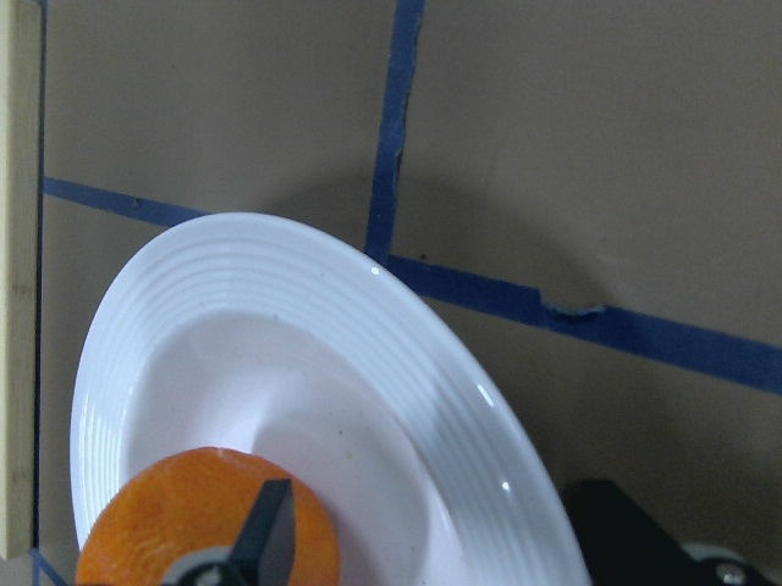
### Say the move that gets the fingers lined up with the round plate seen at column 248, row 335. Round it.
left: 6 cm / up: 4 cm

### From the fingertips, how far forward (along the gripper axis) is the round plate? Round it.
roughly 2 cm

